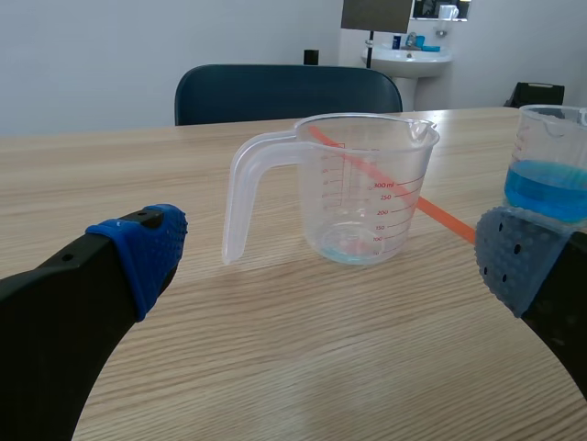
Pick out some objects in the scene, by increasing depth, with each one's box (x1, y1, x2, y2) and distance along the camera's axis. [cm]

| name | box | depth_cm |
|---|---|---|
| clear plastic measuring cup | [223, 114, 439, 265] | 20.3 |
| clear plastic measuring cup | [504, 106, 587, 222] | 30.3 |
| dark blue chair | [175, 64, 403, 126] | 64.1 |
| white sink | [371, 45, 452, 111] | 210.3 |
| metal faucet | [401, 32, 421, 51] | 227.5 |

